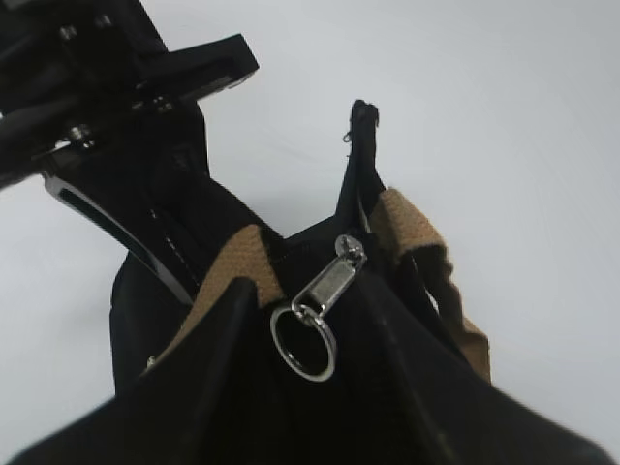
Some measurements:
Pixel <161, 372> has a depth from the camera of 7.7 centimeters.
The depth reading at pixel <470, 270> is 34.8 centimeters.
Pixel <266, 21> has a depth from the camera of 45.9 centimeters.
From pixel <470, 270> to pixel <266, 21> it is 29.8 centimeters.
